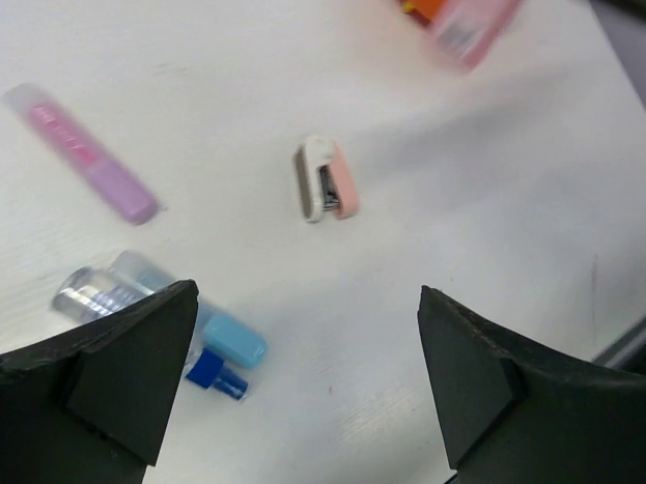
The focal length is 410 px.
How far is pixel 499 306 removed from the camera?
1.223 feet

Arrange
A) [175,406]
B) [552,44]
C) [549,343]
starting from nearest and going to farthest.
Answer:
[175,406], [549,343], [552,44]

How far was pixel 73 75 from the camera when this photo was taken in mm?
291

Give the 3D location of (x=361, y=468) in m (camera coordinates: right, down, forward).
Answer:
(0.028, 0.167, 0.295)

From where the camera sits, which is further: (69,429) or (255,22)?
(255,22)

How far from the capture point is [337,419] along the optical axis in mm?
297

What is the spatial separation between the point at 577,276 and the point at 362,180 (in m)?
0.252

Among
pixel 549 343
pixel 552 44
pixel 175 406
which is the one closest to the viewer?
pixel 175 406

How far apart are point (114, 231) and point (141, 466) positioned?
0.205 meters

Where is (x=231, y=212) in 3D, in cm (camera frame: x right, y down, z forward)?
(-6.9, -2.2, 30.7)

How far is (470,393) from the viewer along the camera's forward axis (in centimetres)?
9.5

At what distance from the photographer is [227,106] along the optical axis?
327mm

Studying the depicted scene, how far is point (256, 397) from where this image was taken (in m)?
0.282

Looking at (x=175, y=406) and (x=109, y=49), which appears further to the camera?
(x=109, y=49)

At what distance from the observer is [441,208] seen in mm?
376

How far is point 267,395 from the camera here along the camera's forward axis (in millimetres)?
284

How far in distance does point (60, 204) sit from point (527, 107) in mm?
457

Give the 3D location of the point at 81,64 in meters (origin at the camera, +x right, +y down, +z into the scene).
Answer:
(-0.176, -0.129, 0.295)

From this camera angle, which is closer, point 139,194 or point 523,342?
point 523,342

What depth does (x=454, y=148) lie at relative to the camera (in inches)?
15.69

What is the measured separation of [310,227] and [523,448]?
0.265 m

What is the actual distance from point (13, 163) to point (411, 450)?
34.8 cm

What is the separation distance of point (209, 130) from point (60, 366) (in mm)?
270
